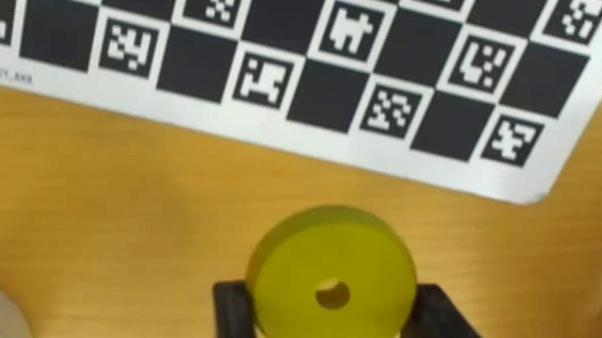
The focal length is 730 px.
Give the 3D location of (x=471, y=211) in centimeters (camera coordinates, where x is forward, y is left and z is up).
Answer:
(25.5, -5.6, -1.5)

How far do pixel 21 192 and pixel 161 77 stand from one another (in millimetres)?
62

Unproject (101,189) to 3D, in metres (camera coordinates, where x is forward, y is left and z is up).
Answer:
(0.231, 0.065, -0.007)

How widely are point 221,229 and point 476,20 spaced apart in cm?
10.0

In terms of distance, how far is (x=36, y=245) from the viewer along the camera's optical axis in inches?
9.24

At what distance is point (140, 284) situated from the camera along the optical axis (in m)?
0.246

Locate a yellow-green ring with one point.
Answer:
[293,307]

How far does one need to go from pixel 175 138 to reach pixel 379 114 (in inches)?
2.47

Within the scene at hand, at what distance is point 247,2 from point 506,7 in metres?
0.072

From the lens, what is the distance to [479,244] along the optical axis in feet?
0.856

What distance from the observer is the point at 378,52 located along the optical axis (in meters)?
0.219

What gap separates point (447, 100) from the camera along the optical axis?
229mm

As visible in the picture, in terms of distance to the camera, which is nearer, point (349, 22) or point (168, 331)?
point (349, 22)

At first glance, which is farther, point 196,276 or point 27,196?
point 196,276

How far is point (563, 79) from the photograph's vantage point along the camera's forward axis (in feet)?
0.758

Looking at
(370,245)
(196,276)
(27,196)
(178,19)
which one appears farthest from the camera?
(196,276)

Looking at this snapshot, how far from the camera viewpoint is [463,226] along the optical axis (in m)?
0.257

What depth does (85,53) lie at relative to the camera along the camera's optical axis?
20.6cm
